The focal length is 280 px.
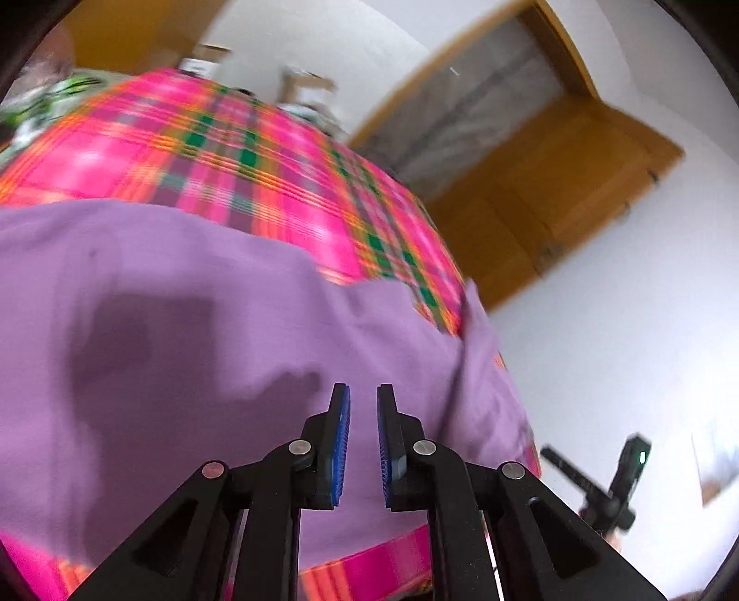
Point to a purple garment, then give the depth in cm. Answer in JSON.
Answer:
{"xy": [185, 323], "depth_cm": 12.3}

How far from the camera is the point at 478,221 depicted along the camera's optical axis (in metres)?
1.508

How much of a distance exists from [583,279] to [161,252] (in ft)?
5.034

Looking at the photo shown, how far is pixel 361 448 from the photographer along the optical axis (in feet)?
0.502

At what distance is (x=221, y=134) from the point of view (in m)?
0.282

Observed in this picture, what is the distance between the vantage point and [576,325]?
3.576ft

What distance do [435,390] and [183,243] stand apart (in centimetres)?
24.5

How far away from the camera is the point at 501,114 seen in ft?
4.539

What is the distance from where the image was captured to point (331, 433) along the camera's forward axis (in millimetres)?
86

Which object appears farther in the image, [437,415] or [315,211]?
[315,211]

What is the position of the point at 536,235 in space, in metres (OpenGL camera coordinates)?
(0.822, 0.398, -1.164)

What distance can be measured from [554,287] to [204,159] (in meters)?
1.505

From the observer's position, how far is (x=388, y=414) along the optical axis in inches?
3.88

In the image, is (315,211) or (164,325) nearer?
(164,325)

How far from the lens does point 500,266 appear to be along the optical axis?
1.293 m

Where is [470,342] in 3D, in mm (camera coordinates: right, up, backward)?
(149, -36, -390)

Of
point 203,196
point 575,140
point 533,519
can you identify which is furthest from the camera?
point 575,140

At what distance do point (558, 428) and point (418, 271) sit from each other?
1157 mm
